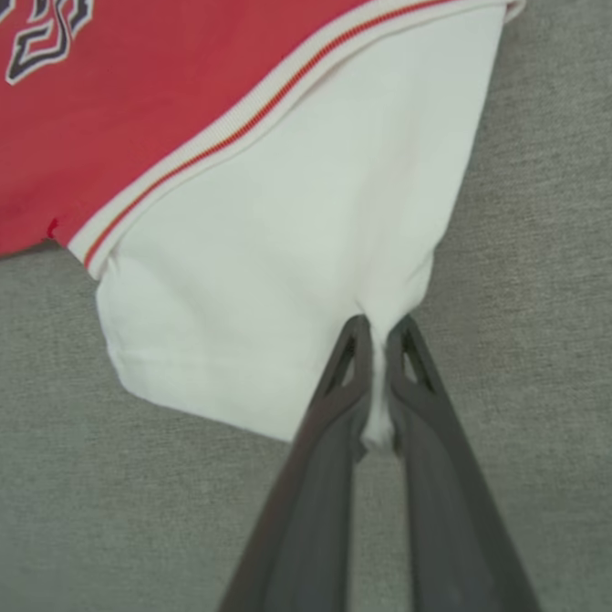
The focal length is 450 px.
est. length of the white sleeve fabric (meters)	0.136
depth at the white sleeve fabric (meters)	0.129
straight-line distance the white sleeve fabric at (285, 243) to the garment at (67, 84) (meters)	0.122
